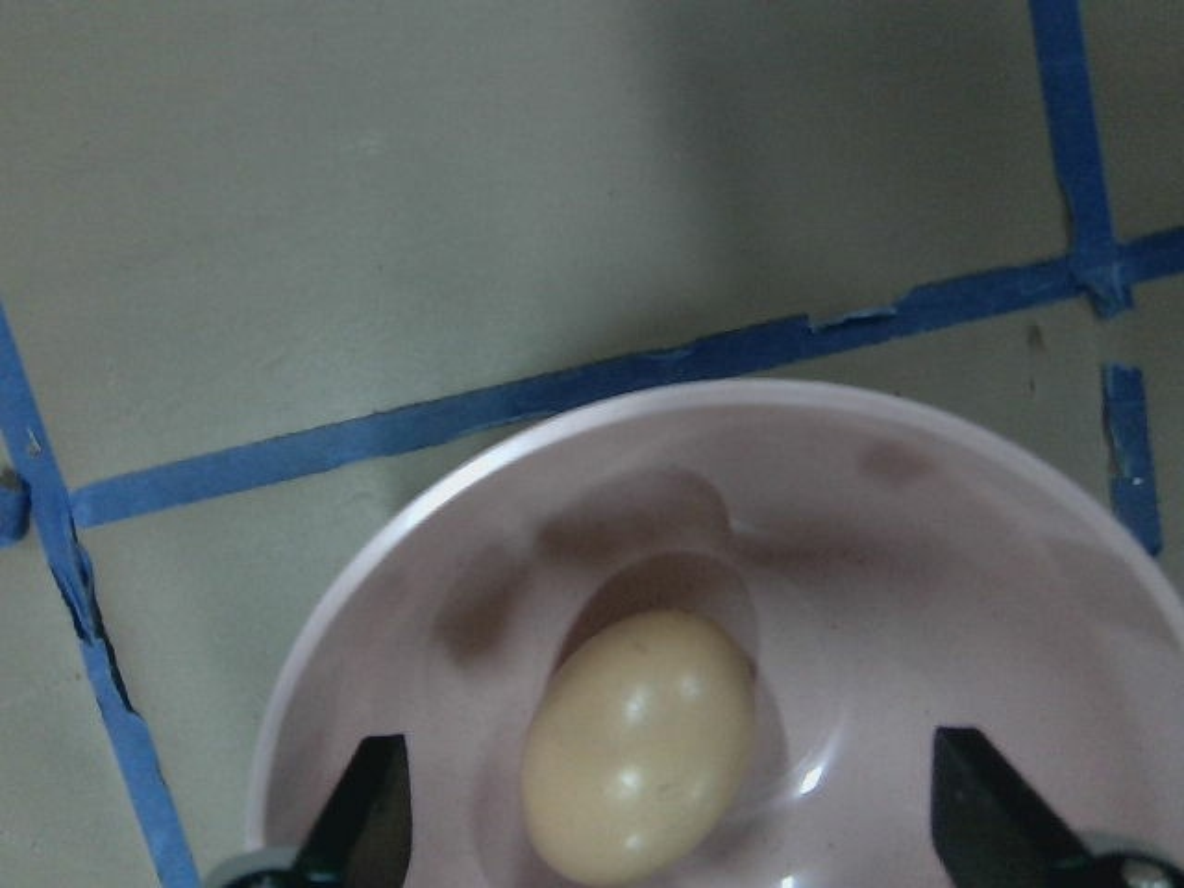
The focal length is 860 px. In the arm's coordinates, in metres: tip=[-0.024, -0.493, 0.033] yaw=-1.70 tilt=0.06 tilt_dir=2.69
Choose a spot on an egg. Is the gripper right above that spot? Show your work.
Egg: at (639, 739)
Spot straight below the gripper: (663, 754)
Offset right in the picture ~ -0.005 m
Offset up in the picture ~ 0.003 m
Picture right, in the arm's axes = (cos(yaw), sin(yaw)) = (cos(-1.70), sin(-1.70)) = (-0.129, -0.992)
Picture up, in the arm's axes = (-sin(yaw), cos(yaw)) = (0.992, -0.129)
Move = offset right * picture right + offset up * picture up = -0.005 * (-0.129, -0.992) + 0.003 * (0.992, -0.129) = (0.004, 0.005) m
Goal = tip + move = (-0.024, -0.493) + (0.004, 0.005) = (-0.020, -0.488) m
Distance to move = sqrt(0.004**2 + 0.005**2) = 0.006 m
Lined up (within 0.02 m)? 0.006 < 0.02, so yes
